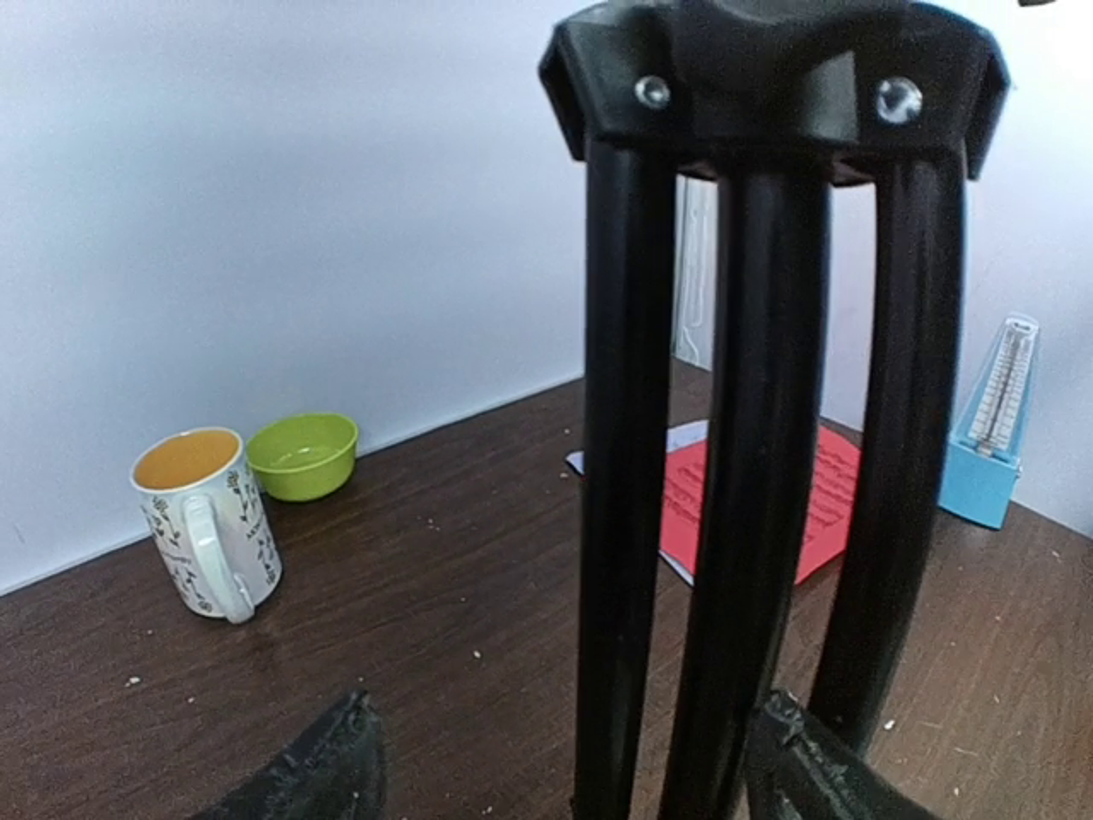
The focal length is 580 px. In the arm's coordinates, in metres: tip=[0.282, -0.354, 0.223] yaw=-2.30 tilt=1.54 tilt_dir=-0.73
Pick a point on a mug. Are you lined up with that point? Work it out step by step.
Mug: pixel (198, 542)
Where the gripper would land if it went straight down: (567, 729)
Gap right in the picture ≈ -0.217 m
Gap up in the picture ≈ 0.172 m
Picture right, in the arm's axes = (cos(yaw), sin(yaw)) = (cos(-2.30), sin(-2.30)) = (-0.666, -0.746)
Picture up, in the arm's axes = (-sin(yaw), cos(yaw)) = (0.746, -0.666)
Move = gap right · picture right + gap up · picture up = -0.217 · (-0.666, -0.746) + 0.172 · (0.746, -0.666) = (0.273, 0.047) m
New position = tip + move = (0.282, -0.354) + (0.273, 0.047) = (0.555, -0.307) m
Length of the move = √(0.273² + 0.047²) = 0.277 m
Lined up (within 0.02 m)? 0.277 ≥ 0.02, so no
